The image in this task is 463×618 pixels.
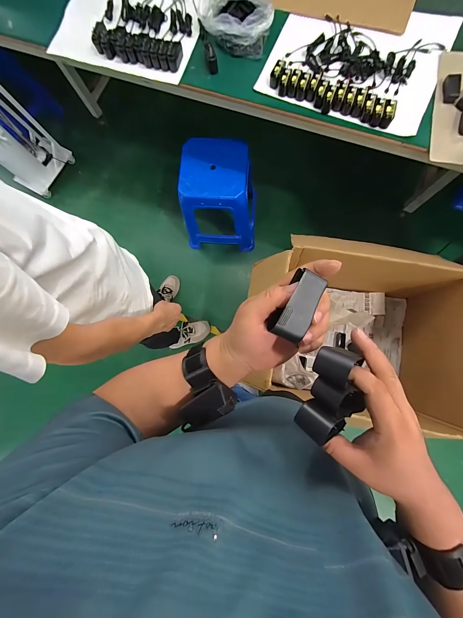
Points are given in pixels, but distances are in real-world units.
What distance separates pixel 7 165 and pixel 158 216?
0.846 m

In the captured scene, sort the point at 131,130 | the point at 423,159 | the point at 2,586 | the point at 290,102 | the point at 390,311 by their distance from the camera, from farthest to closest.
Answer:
1. the point at 131,130
2. the point at 390,311
3. the point at 290,102
4. the point at 423,159
5. the point at 2,586

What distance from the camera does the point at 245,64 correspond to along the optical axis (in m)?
0.854

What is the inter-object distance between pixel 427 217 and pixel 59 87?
2.333m

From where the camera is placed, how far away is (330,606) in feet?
0.592

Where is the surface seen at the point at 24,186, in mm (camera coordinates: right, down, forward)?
(-1292, -764, 1597)

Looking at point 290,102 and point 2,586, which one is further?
point 290,102

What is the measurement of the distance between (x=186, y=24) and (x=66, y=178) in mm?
1251

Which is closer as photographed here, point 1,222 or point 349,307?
point 1,222

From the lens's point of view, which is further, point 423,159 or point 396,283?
point 396,283

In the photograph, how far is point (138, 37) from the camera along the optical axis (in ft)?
2.675

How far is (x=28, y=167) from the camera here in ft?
4.998

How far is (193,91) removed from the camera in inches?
34.35

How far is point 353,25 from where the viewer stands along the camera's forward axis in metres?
0.829

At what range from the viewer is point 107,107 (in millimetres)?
1721

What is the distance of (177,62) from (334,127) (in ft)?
1.832

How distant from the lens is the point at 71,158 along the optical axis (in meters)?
1.691

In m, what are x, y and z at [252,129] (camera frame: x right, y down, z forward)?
(0.143, -1.194, 1.705)

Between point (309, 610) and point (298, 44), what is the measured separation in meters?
1.235

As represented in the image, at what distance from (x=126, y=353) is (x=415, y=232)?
1.942m

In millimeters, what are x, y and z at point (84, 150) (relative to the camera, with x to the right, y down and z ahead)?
(-1000, -1080, 1745)

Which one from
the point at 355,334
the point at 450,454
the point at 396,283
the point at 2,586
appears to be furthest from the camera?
the point at 450,454

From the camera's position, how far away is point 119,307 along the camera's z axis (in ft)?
1.804
